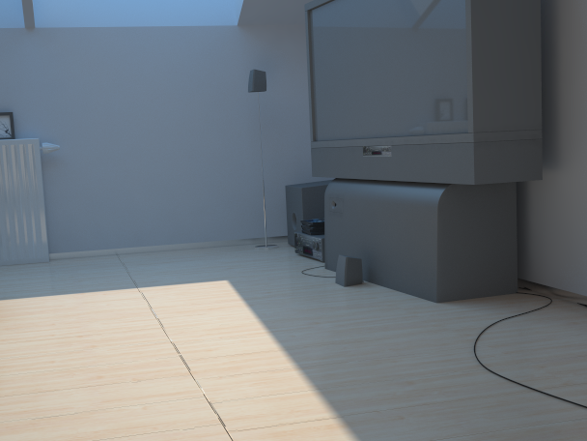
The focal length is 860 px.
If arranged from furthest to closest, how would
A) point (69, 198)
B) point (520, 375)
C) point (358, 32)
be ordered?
point (69, 198) > point (358, 32) > point (520, 375)

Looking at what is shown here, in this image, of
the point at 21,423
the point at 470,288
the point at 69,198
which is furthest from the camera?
the point at 69,198

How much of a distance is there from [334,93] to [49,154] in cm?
213

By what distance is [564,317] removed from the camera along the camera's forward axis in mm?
3154

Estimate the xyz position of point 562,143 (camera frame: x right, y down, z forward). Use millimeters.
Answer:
(1072, -305, 3433)

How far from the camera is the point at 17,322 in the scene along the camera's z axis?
11.7 ft

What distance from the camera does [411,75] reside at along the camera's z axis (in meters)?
3.73

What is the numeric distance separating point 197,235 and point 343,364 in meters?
3.41

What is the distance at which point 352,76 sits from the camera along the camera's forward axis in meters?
4.30

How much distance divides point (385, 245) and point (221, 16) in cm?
261

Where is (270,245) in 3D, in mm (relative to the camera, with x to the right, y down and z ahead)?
(-155, 169, 5844)

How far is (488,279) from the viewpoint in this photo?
3.63 meters

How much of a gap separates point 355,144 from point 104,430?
249 cm

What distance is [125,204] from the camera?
19.0ft

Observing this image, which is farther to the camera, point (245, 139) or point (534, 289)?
point (245, 139)

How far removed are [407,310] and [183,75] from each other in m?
3.00

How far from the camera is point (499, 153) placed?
10.9ft

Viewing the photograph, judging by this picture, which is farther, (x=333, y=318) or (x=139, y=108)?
(x=139, y=108)

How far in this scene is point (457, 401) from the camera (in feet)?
7.24

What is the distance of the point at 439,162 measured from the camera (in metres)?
3.53

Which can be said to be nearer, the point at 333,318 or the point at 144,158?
the point at 333,318

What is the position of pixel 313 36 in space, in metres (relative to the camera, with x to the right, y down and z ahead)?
(0.11, -1.01, 4.74)

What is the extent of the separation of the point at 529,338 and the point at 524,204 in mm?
1011
